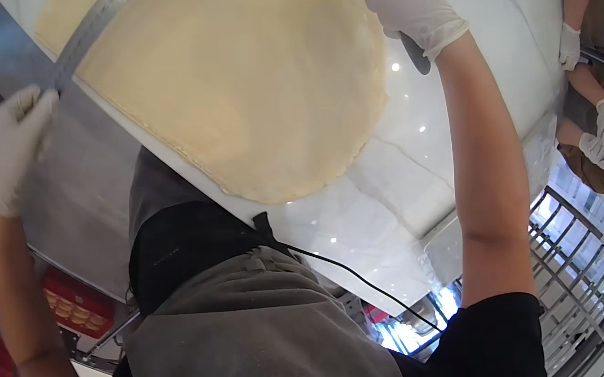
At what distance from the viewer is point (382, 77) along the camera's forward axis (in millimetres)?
356

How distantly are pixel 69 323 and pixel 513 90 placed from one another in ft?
8.427

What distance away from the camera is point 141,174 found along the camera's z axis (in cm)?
51.2

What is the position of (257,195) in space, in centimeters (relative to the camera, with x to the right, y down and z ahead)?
(-6.4, 1.1, 39.9)

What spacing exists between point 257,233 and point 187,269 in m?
0.121

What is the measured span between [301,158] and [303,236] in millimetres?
167

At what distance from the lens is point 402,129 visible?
42.6 cm

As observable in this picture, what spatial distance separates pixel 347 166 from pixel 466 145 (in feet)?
0.679

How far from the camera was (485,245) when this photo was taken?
0.792 feet

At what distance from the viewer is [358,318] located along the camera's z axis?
2.232 meters

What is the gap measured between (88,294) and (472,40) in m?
2.078

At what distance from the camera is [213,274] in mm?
338

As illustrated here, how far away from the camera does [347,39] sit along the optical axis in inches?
12.18

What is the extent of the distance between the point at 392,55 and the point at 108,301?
6.819ft

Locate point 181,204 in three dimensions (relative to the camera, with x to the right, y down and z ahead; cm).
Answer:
(-20.3, 2.8, 44.3)

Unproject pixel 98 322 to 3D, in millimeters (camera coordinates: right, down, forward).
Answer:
(-1459, 961, 1437)

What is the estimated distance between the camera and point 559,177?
1572 millimetres

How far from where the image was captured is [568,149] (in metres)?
0.622
